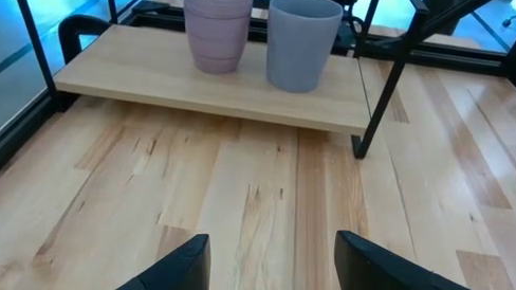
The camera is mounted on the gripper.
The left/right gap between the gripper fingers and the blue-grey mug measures 61 mm right.
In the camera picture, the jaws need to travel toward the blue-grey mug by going up.
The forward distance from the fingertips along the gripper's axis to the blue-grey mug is 321 mm.
